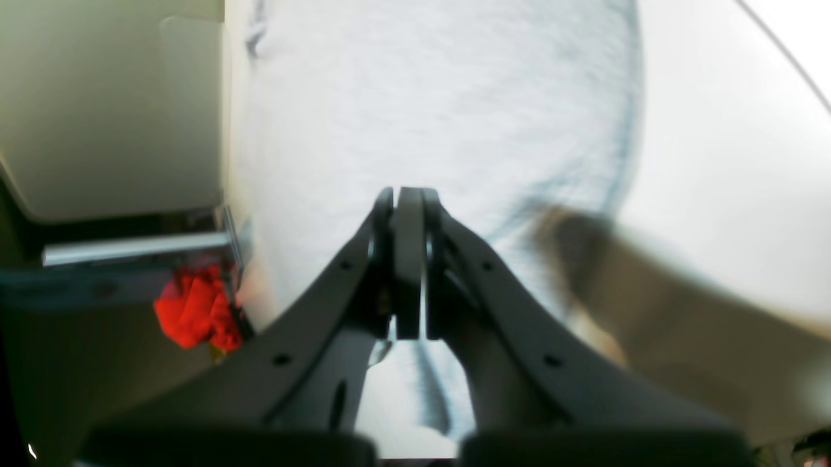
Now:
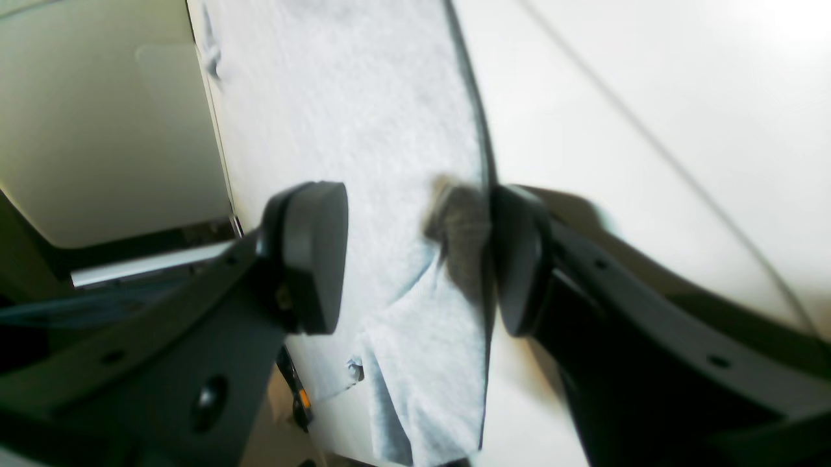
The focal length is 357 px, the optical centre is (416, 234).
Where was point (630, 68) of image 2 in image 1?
[808, 25]
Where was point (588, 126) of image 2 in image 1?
[754, 74]
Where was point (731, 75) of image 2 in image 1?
out of view
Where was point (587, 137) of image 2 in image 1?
[751, 84]
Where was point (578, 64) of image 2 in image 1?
[755, 23]
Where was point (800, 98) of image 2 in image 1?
out of view
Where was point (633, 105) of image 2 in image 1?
[806, 55]
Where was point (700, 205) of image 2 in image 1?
out of view
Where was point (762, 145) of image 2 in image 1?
out of view
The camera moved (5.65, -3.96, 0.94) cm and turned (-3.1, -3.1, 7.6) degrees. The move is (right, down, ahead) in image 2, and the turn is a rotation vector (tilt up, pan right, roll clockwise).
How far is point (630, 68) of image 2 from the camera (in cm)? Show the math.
In image 1: (808, 25)
Lens distortion: too large to triangulate
Depth by eye ≈ 7.4 cm
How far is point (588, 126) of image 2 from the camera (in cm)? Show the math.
In image 1: (754, 74)
Lens distortion: small
Corrected for the turn = (754, 74) rotated by (3.1, 3.1, -7.6) degrees = (776, -8)
Shift in x = 776 − 588 = 188 px
Pixels from centre = 776 − 416 = 360 px
Depth = (focal length × move right − pixels from centre × move ahead) ÷ shift = (357 × 5.65 − 360 × 0.94) ÷ 188 = (2017.05 − 338.4) ÷ 188 = 1678.65 ÷ 188 = 8.9 cm
